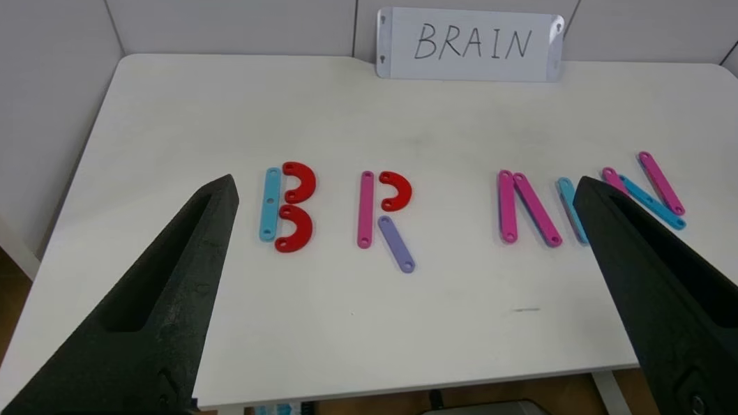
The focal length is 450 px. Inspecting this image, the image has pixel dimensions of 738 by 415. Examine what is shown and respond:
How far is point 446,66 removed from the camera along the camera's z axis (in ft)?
2.653

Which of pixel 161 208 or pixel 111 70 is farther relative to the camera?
pixel 111 70

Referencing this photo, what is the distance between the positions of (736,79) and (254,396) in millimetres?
1073

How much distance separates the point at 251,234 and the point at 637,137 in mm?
649

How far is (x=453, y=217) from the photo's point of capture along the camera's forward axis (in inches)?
23.93

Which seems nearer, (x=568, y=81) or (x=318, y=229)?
(x=318, y=229)

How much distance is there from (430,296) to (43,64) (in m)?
0.548

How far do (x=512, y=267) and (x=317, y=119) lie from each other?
0.370 m

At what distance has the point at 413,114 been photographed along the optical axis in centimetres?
74.2

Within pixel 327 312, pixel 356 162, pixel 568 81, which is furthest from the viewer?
pixel 568 81

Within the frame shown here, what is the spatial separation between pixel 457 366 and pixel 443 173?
0.285 meters

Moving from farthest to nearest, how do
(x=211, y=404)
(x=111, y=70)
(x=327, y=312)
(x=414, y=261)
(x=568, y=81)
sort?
1. (x=568, y=81)
2. (x=111, y=70)
3. (x=414, y=261)
4. (x=327, y=312)
5. (x=211, y=404)

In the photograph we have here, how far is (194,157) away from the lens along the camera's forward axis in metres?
0.640

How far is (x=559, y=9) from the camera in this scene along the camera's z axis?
0.808 metres

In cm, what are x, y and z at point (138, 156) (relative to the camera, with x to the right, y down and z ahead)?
(-32.3, -7.1, 63.0)

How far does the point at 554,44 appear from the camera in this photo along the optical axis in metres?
0.823

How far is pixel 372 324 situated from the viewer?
1.648 ft

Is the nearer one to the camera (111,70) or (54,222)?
(54,222)

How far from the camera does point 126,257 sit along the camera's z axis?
1.736 ft

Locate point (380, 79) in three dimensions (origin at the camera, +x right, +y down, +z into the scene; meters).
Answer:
(0.021, -0.225, 0.795)

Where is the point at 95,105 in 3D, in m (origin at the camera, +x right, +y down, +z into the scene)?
(-0.417, -0.155, 0.685)

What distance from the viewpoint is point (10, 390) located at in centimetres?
43.0

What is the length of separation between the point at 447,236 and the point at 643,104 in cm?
51.8
